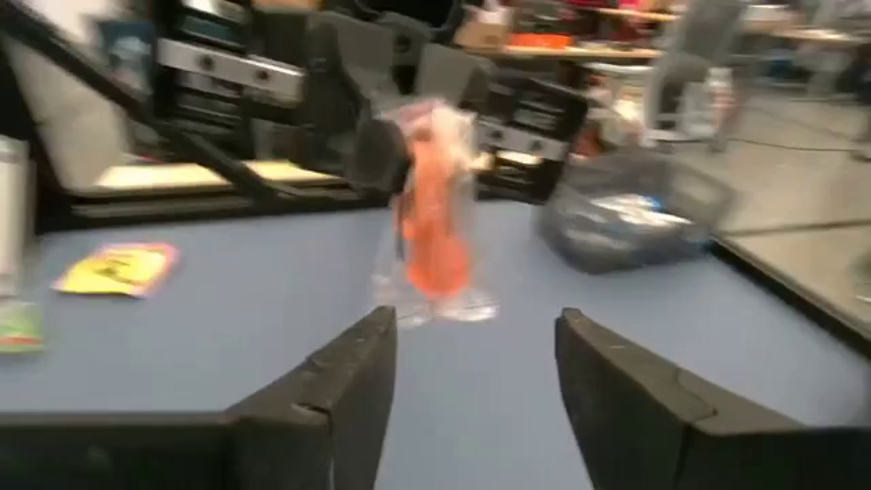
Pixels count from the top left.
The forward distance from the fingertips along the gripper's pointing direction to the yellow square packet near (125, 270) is 0.274 meters.
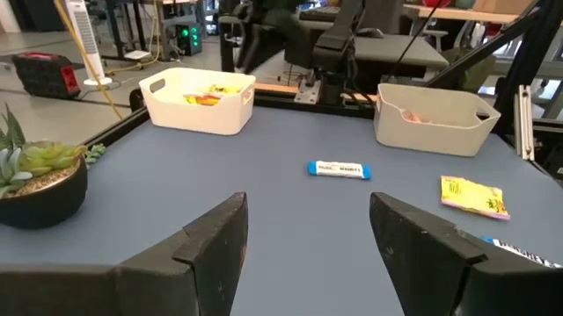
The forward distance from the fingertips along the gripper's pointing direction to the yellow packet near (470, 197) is 0.249 meters.
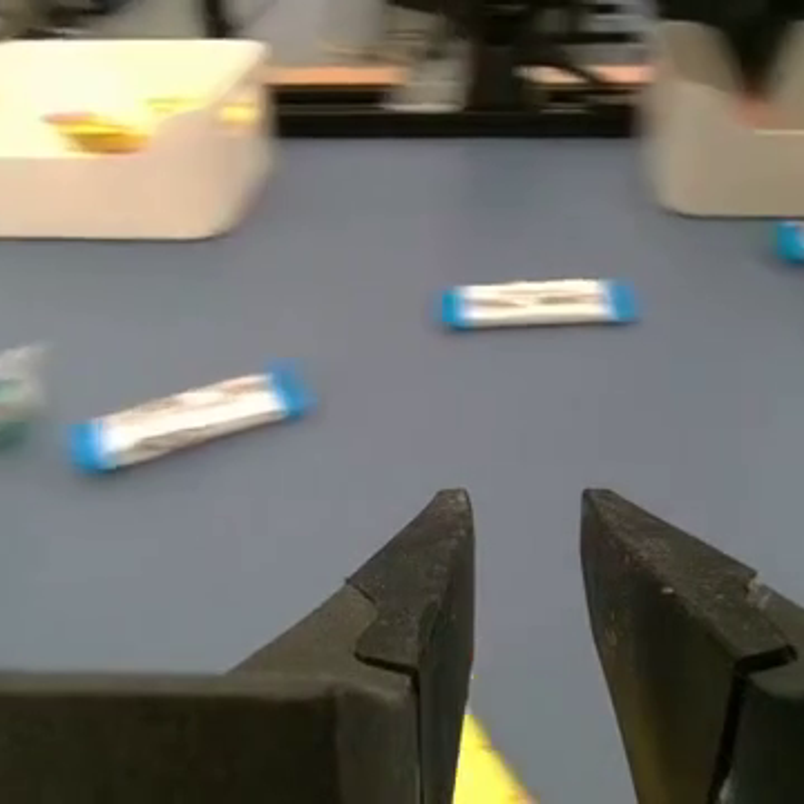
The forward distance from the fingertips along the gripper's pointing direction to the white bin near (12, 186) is 0.343 meters.
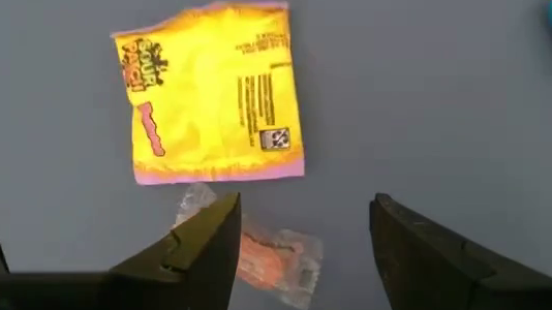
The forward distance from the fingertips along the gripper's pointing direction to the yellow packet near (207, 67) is 0.048 meters.
